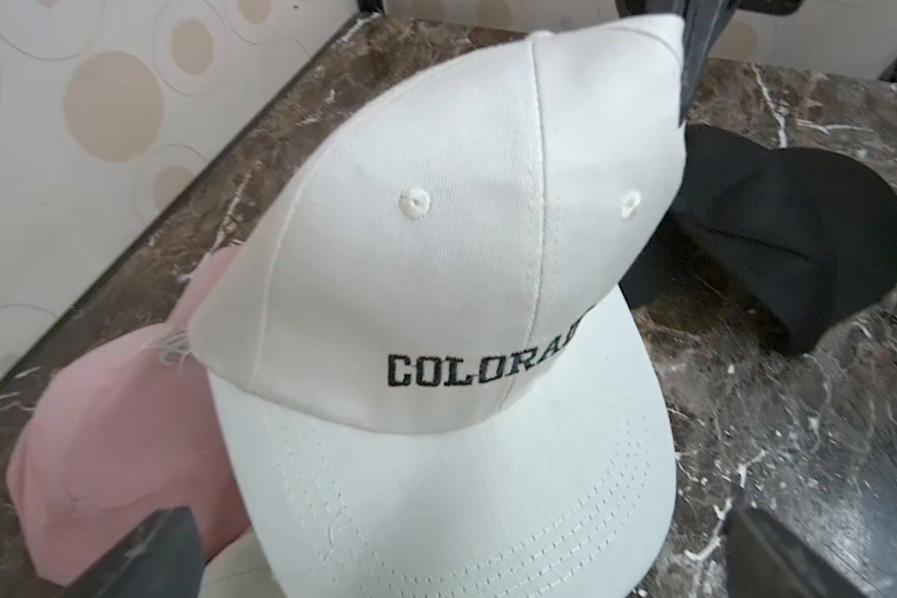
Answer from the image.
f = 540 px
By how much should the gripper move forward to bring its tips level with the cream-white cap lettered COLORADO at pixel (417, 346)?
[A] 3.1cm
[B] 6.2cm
B
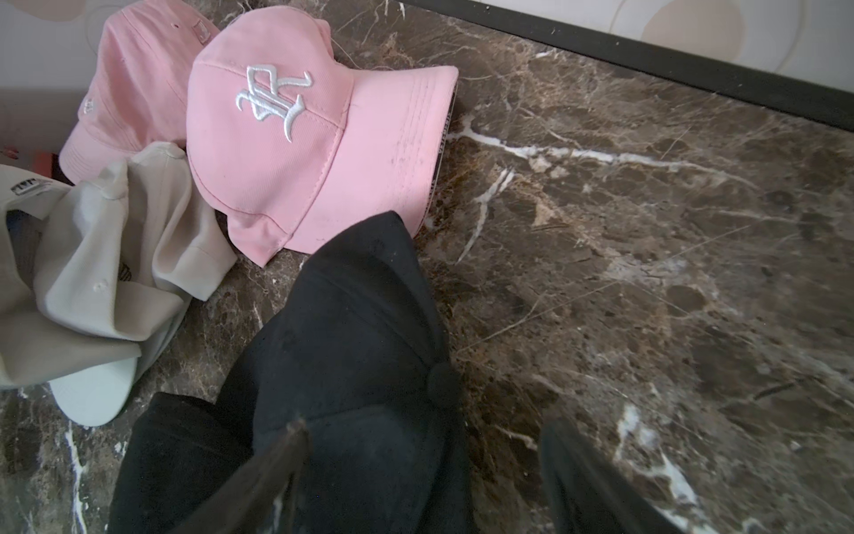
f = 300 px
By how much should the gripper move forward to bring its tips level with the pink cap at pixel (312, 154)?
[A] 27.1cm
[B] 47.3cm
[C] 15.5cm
C
